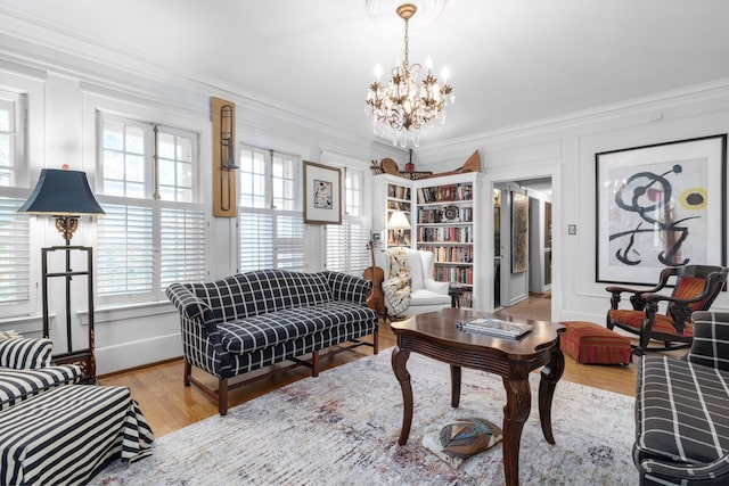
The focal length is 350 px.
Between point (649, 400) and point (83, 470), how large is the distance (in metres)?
2.51

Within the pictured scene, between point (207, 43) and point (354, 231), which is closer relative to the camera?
point (207, 43)

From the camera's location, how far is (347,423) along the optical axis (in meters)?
2.17

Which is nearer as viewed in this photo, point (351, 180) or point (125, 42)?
point (125, 42)

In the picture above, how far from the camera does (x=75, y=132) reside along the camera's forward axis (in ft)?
9.10

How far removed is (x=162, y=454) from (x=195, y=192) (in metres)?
2.39

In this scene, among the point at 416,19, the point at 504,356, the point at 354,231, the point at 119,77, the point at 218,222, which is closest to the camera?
the point at 504,356

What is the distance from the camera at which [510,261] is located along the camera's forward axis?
20.1 feet

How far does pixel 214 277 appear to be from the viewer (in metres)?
3.60

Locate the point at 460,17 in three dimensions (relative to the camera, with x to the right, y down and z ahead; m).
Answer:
(0.68, -1.58, 2.45)

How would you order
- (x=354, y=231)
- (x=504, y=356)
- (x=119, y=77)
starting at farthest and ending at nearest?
(x=354, y=231) → (x=119, y=77) → (x=504, y=356)

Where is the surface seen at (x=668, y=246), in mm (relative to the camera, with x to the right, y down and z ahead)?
(3314, 37, 3811)

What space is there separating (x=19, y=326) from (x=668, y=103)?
636 cm

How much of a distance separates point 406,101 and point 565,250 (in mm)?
3352

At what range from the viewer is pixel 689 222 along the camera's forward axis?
12.1ft

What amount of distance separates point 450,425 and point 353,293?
69.4 inches

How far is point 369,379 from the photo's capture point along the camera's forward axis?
9.33ft

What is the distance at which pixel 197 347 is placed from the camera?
2.53 meters

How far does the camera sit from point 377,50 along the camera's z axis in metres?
2.90

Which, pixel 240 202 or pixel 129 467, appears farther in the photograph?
pixel 240 202

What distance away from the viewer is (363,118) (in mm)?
4555

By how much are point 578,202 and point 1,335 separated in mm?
5493

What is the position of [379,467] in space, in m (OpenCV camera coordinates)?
(0.08, 1.13, 1.75)
